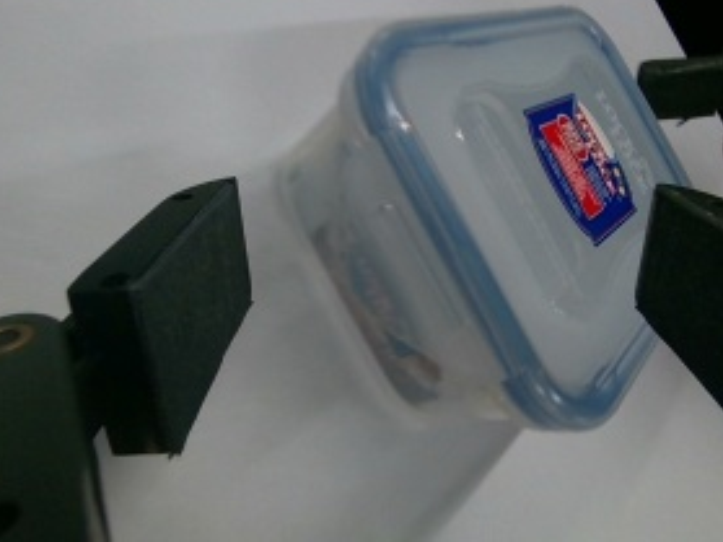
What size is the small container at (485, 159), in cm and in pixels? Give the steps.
Physical size ≈ 9.2 cm
Edge pixels: (396, 26), (611, 414)
Apparent size = √((611 − 396)² + (414 − 26)²) = 444 px
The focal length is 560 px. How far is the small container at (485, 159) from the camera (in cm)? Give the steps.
Depth = focal length × physical size / apparent size = 560 × 9.2 / 444 = 11.6 cm
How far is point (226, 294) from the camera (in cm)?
9.5
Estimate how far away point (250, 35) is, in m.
0.160
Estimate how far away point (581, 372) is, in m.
0.116
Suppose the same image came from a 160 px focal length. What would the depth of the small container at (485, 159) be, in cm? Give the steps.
Depth = focal length × physical size / apparent size = 160 × 9.2 / 444 = 3.3 cm
